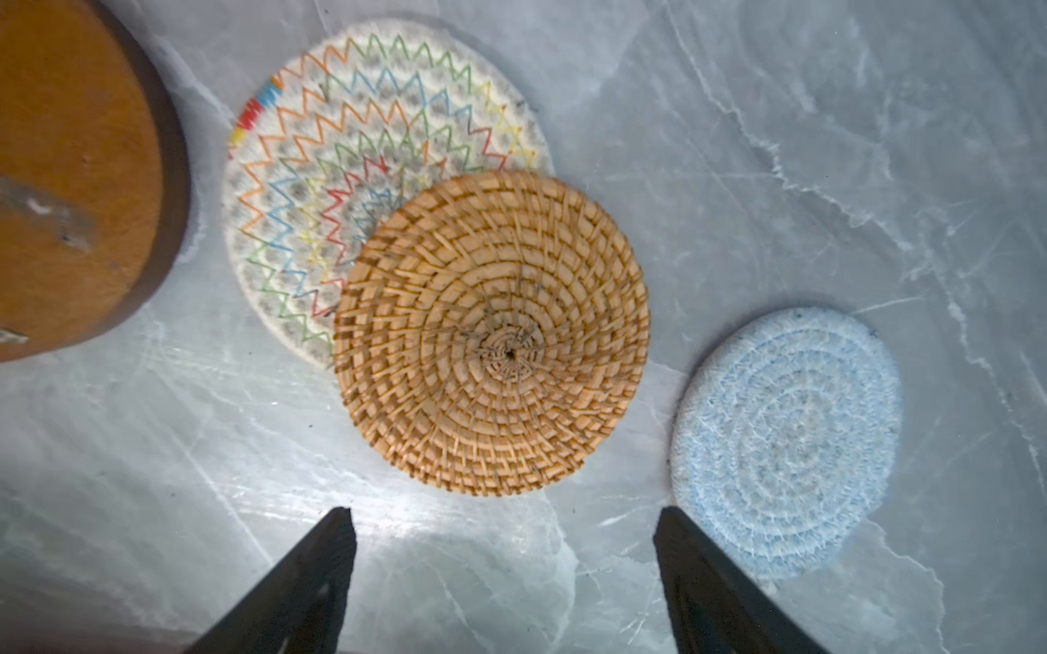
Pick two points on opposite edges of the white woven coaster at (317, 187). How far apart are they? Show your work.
True size: about 10.1 cm
Edges: (239, 280), (484, 58)
Size in the image = sqrt((484 - 239)^2 + (280 - 58)^2) = 331 px
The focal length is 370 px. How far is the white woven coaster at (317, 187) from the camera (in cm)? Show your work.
Depth = focal length * true size / size in the image = 370 * 10.1 / 331 = 11.3 cm
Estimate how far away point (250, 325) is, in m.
0.122
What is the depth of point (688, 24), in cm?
12.7
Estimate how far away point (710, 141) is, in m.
0.134
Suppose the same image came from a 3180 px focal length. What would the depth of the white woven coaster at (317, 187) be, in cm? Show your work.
Depth = focal length * true size / size in the image = 3180 * 10.1 / 331 = 97.0 cm
